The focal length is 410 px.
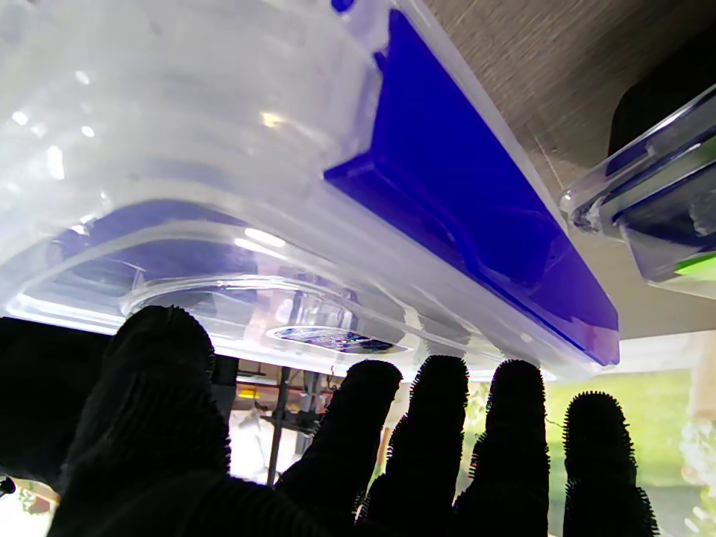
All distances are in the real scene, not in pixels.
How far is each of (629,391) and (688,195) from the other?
39.4 centimetres

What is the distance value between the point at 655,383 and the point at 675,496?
100mm

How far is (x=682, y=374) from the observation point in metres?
0.34

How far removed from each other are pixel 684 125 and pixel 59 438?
255 mm

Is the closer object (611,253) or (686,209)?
(686,209)

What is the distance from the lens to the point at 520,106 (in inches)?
5.05

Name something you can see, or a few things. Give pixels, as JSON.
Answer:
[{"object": "box", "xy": [149, 150]}]

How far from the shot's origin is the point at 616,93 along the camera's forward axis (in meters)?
0.12

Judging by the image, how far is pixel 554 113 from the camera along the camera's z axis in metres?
0.13

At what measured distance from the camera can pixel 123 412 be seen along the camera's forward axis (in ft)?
0.21

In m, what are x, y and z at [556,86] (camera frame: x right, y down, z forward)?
(0.059, -0.054, 0.118)

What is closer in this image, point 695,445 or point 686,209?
point 686,209

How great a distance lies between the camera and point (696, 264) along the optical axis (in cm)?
8.3

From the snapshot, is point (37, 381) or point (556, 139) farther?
point (37, 381)

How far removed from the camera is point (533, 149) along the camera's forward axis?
147 millimetres

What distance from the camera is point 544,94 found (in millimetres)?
122

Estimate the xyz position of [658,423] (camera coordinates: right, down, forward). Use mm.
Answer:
(277, 143, 347)

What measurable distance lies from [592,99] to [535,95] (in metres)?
0.02
